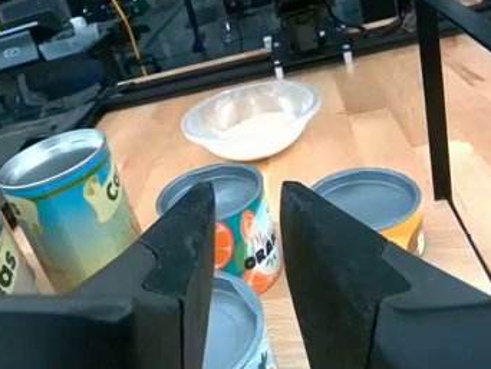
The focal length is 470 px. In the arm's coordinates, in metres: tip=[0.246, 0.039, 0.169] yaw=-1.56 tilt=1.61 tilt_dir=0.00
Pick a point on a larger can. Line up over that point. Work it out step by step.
Larger can: pixel (59, 180)
Spot straight below the gripper: below the picture
Gap right in the picture ~ -0.104 m
Gap up in the picture ~ 0.140 m
Picture right, in the arm's axes = (cos(yaw), sin(yaw)) = (cos(-1.56), sin(-1.56)) = (0.011, -1.000)
Picture up, in the arm's axes = (-sin(yaw), cos(yaw)) = (1.000, 0.011)
Move = gap right * picture right + gap up * picture up = -0.104 * (0.011, -1.000) + 0.140 * (1.000, 0.011) = (0.139, 0.106) m
Target = tip + move = (0.246, 0.039) + (0.139, 0.106) = (0.385, 0.145) m
Distance to move = sqrt(0.139**2 + 0.106**2) = 0.175 m
Lined up before moving (within 0.02 m)? 0.175 >= 0.02, so no
